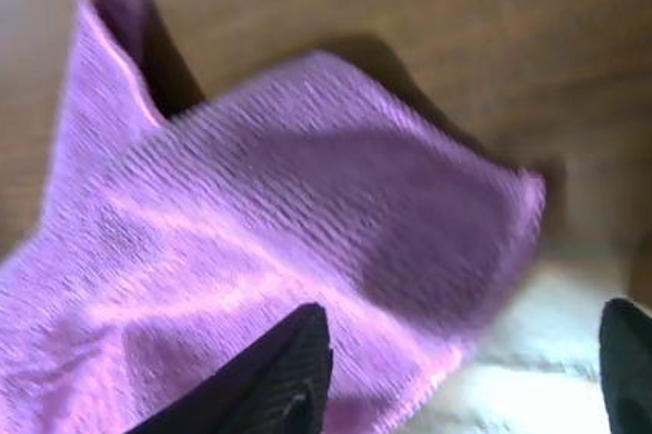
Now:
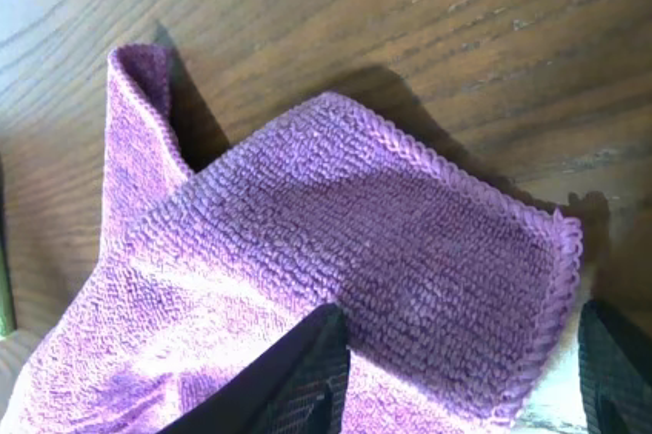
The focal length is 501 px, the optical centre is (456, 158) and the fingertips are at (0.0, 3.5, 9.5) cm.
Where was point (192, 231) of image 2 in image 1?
[183, 167]
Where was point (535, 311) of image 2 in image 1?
[502, 253]
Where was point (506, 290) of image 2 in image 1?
[477, 234]
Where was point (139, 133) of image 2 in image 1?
[107, 80]
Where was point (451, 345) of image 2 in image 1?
[427, 277]
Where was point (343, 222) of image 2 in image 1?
[332, 168]
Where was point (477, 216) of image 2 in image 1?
[454, 173]
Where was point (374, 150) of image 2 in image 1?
[364, 109]
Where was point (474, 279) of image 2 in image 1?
[449, 223]
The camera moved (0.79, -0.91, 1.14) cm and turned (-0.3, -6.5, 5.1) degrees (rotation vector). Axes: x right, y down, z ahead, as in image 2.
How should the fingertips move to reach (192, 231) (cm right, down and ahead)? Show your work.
In image 1: (183, 167)
Lens distortion: small
Without the rotation = (183, 167) rotated by (0.3, 6.5, -5.1) degrees = (254, 184)
Parallax in x = 254 − 192 = 62 px
Pixels from centre = 254 − 456 = -202 px
Depth = (focal length × move right − pixels from centre × move ahead) / parallax = (501 × 0.79 − (-202) × 1.14) / 62 = (395.79 − (-230.28)) / 62 = 626.07 / 62 = 10.1 cm
Right of the camera = (x − centre x) × depth / focal length = (192 − 456) × 10.1 / 501 = -5.3 cm
Down from the camera = (y − centre y) × depth / focal length = (231 − 158) × 10.1 / 501 = 1.5 cm
From the fingertips = (right, down, depth) − fingertips = (-5.3, 1.5, 10.1) − (0.0, 3.5, 9.5) = (-5.3, -2.0, 0.6) cm
Between the fingers? no
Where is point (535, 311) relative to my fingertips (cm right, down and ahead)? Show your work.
In image 1: (502, 253)
Lens distortion: small
Without the rotation = (502, 253) rotated by (0.3, 6.5, -5.1) degrees = (568, 245)
Parallax in y = 245 − 311 = -66 px
Pixels from centre = 245 − 158 = 87 px
Depth = (focal length × move down − pixels from centre × move ahead) / parallax = (501 × (-0.91) − 87 × 1.14) / (-66) = (-455.91 − 99.18) / (-66) = -555.09 / (-66) = 8.4 cm
Right of the camera = (x − centre x) × depth / focal length = (535 − 456) × 8.4 / 501 = 1.3 cm
Down from the camera = (y − centre y) × depth / focal length = (311 − 158) × 8.4 / 501 = 2.6 cm
From the fingertips = (right, down, depth) − fingertips = (1.3, 2.6, 8.4) − (0.0, 3.5, 9.5) = (1.3, -0.9, -1.1) cm
Between the fingers? maybe
